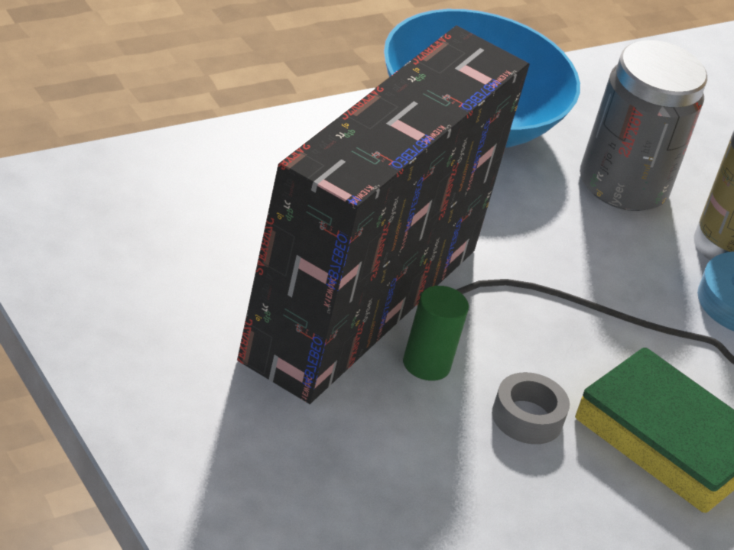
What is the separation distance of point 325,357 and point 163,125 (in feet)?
5.733

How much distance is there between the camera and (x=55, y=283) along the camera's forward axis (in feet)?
4.773

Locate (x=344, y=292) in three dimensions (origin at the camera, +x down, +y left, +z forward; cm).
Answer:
(1.1, 1.4, 136.1)

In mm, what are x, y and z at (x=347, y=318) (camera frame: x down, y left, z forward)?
(28, 13, 1391)

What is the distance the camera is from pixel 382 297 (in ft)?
4.700

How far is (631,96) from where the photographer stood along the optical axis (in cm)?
157.7

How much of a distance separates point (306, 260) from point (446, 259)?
0.620 feet

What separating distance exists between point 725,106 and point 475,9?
5.718ft

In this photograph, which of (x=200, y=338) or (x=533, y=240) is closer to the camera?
(x=200, y=338)

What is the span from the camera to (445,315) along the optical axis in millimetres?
1417

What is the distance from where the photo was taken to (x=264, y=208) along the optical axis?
5.108ft

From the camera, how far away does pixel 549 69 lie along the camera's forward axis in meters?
1.699

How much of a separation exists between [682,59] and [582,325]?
0.223 m

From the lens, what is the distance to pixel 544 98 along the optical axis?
1693 mm

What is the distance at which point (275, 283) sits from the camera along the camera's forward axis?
54.11 inches

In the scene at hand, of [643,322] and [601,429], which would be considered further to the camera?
[643,322]

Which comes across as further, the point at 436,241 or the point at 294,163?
the point at 436,241
